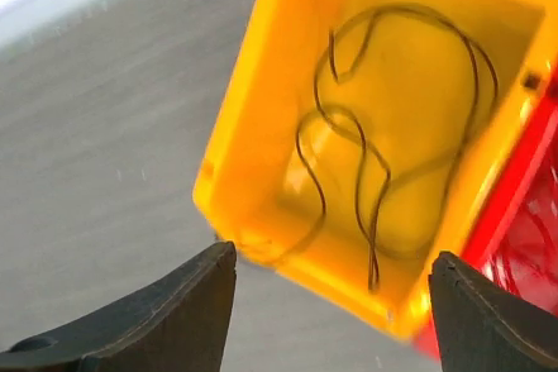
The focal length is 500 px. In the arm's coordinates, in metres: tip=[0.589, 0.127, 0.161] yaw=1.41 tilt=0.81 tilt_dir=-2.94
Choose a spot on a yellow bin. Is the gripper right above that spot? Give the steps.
Yellow bin: at (376, 15)
Going straight down, the gripper lands at: (418, 201)
Error right in the image ~ -0.023 m
Error up in the image ~ 0.097 m
Image right, in the arm's axes = (cos(yaw), sin(yaw)) = (cos(1.41), sin(1.41)) = (0.160, 0.987)
Image up, in the arm's axes = (-sin(yaw), cos(yaw)) = (-0.987, 0.160)
Move = error right * image right + error up * image up = -0.023 * (0.160, 0.987) + 0.097 * (-0.987, 0.160) = (-0.099, -0.007) m
Target = tip + move = (0.589, 0.127) + (-0.099, -0.007) = (0.490, 0.120) m
Distance to move = sqrt((-0.099)**2 + (-0.007)**2) = 0.099 m
Lined up (within 0.02 m)? 0.099 >= 0.02, so no
